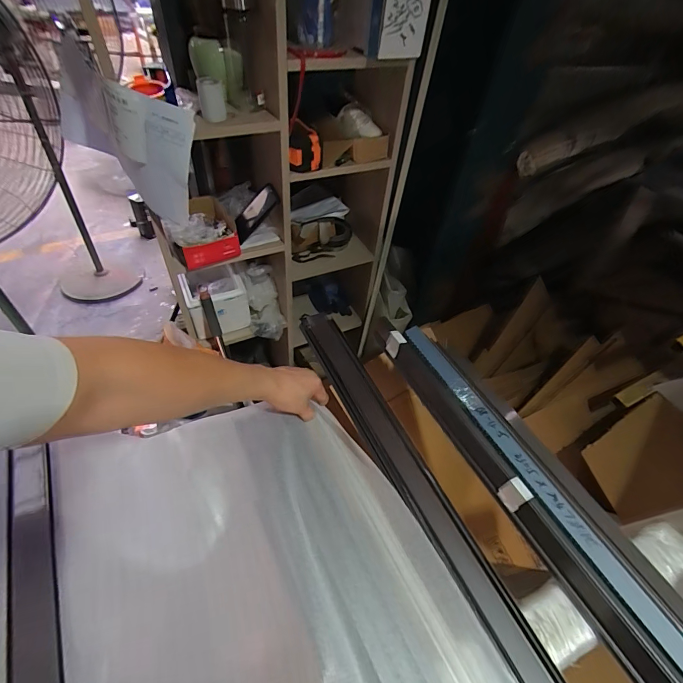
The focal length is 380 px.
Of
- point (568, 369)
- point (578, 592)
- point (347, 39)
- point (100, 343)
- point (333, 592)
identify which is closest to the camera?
point (100, 343)

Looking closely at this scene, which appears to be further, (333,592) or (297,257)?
(297,257)

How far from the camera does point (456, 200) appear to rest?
1.100 m

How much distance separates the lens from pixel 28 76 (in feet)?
4.691

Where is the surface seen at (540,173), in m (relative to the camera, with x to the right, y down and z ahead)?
(0.833, -0.706, 1.579)

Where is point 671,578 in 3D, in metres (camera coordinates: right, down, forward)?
(0.502, 0.361, 0.572)

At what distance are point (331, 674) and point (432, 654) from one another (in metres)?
0.129

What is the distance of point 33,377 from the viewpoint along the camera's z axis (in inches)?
10.46

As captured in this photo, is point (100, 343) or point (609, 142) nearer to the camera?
point (100, 343)

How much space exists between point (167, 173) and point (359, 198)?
657mm

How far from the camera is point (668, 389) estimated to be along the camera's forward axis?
1054 mm

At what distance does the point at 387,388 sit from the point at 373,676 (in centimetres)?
68.1

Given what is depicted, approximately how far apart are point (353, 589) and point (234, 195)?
3.221ft

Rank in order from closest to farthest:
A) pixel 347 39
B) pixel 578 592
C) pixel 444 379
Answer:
1. pixel 578 592
2. pixel 444 379
3. pixel 347 39

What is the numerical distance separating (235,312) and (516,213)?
1.291 m

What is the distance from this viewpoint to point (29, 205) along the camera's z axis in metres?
1.044

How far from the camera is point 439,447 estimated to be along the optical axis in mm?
1177

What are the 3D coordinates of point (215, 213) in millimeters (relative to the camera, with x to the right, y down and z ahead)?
(-336, -340, 1002)

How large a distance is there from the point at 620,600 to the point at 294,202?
1.138m

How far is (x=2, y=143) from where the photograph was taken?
90.1cm

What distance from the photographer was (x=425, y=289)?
1382 mm

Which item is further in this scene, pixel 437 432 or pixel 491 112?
pixel 437 432

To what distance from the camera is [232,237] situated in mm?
911
